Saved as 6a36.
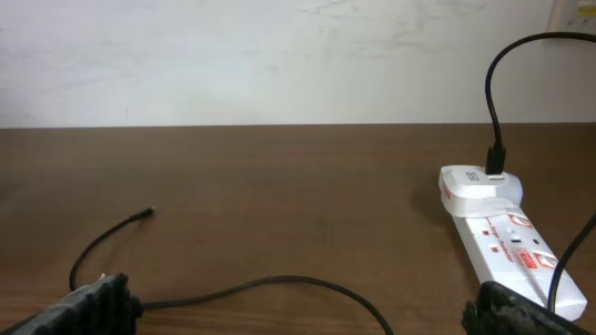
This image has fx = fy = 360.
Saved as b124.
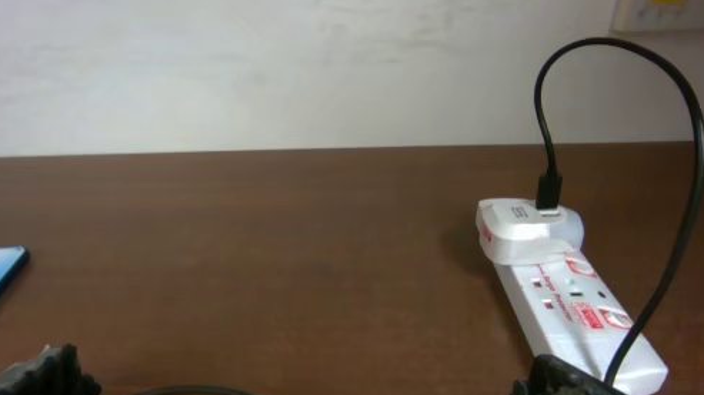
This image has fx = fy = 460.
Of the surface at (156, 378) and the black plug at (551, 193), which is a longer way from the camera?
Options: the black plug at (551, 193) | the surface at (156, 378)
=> the black plug at (551, 193)
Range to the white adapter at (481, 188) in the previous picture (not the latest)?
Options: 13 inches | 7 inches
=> 13 inches
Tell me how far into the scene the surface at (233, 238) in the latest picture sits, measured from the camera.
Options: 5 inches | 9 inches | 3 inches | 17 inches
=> 17 inches
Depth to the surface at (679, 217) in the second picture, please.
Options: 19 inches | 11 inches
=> 19 inches
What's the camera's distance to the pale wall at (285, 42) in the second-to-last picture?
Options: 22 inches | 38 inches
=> 22 inches
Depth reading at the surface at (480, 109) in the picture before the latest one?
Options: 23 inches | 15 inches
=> 23 inches
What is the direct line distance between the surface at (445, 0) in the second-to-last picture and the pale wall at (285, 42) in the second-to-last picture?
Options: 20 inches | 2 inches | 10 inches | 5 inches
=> 10 inches
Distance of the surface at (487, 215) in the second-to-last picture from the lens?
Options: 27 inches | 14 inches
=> 14 inches
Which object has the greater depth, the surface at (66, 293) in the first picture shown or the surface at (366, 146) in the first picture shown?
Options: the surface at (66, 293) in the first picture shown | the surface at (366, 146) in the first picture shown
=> the surface at (366, 146) in the first picture shown
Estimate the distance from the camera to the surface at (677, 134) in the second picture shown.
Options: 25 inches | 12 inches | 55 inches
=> 25 inches
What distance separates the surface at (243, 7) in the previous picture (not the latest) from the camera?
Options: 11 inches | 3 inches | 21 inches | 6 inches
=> 21 inches
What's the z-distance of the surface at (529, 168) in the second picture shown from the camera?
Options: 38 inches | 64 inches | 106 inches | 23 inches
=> 23 inches
